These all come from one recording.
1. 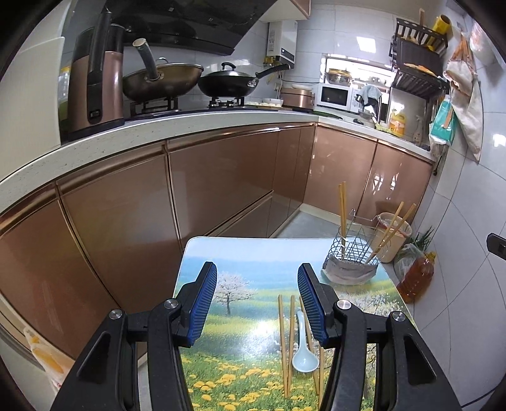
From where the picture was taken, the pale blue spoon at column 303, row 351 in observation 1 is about 29.8 centimetres away.
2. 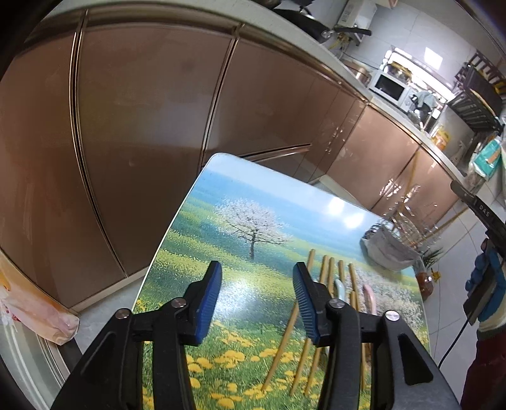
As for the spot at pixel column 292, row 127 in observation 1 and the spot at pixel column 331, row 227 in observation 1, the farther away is the spot at pixel column 331, row 227 in observation 1.
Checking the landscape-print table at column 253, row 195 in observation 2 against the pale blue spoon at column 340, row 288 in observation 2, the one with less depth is the pale blue spoon.
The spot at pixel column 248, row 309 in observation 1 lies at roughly 38.0 centimetres from the camera.
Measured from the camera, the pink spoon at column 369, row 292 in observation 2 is 29.1 centimetres away.
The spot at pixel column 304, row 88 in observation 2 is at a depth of 47.2 centimetres.
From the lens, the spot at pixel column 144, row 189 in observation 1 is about 37.1 centimetres away.
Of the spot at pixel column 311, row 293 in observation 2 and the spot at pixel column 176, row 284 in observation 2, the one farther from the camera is the spot at pixel column 176, row 284 in observation 2.
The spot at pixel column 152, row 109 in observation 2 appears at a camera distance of 24.3 centimetres.
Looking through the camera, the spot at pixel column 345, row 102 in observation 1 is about 141.1 centimetres away.
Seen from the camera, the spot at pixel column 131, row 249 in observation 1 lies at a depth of 38.8 centimetres.
